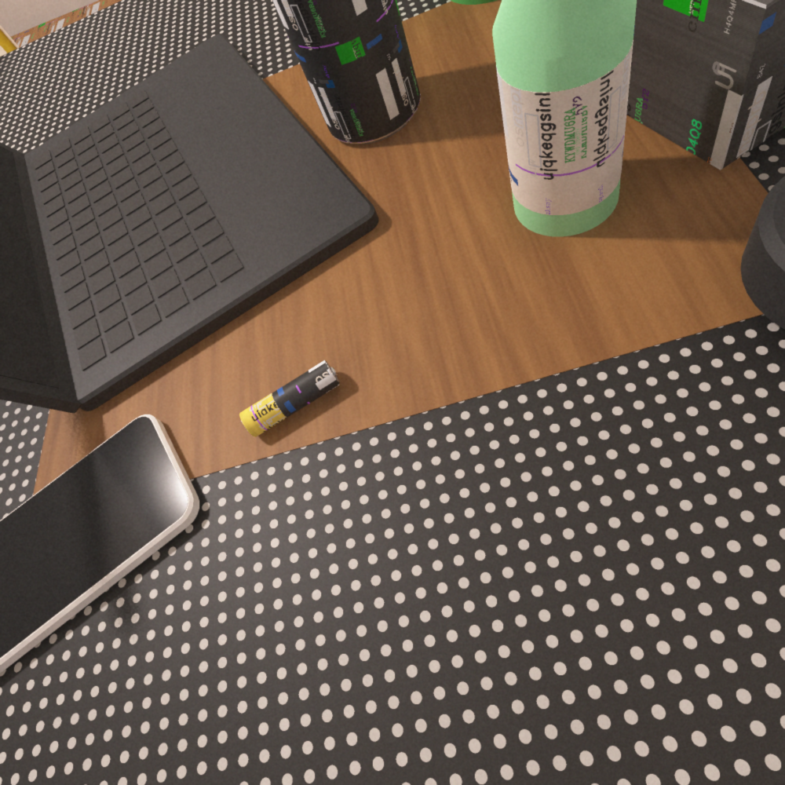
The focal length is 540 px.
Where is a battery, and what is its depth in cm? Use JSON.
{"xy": [290, 399], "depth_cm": 26.2}
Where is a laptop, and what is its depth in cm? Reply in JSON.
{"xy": [158, 228], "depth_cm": 36.1}
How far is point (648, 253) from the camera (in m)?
0.258
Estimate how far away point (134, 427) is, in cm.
28.8
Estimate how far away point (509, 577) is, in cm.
20.9
